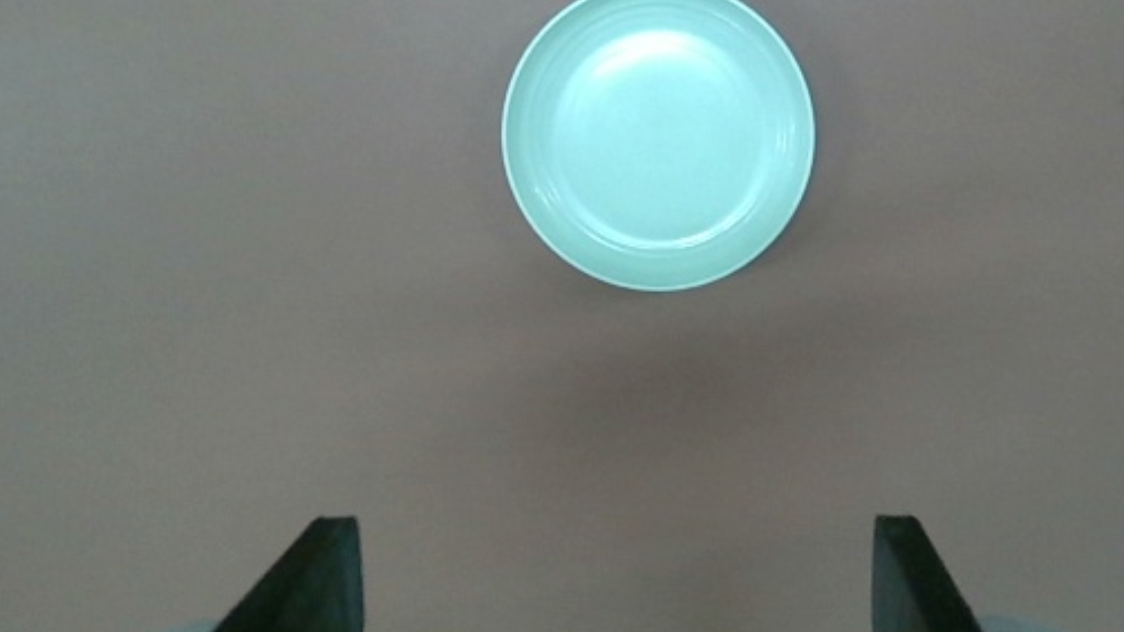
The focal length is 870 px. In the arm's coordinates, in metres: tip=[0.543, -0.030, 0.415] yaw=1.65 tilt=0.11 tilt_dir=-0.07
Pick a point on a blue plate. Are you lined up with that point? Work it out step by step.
Blue plate: pixel (659, 131)
Going straight down, the gripper lands at: (669, 174)
Error right in the picture: about -0.006 m
Error up in the picture: about 0.029 m
Picture right, in the arm's axes = (cos(yaw), sin(yaw)) = (cos(1.65), sin(1.65)) = (-0.079, 0.997)
Picture up, in the arm's axes = (-sin(yaw), cos(yaw)) = (-0.997, -0.079)
Move = error right * picture right + error up * picture up = -0.006 * (-0.079, 0.997) + 0.029 * (-0.997, -0.079) = (-0.028, -0.008) m
Target = tip + move = (0.543, -0.030) + (-0.028, -0.008) = (0.515, -0.038) m
Length of the move = sqrt((-0.028)^2 + (-0.008)^2) = 0.029 m
Lined up (within 0.02 m)? 0.029 >= 0.02, so no
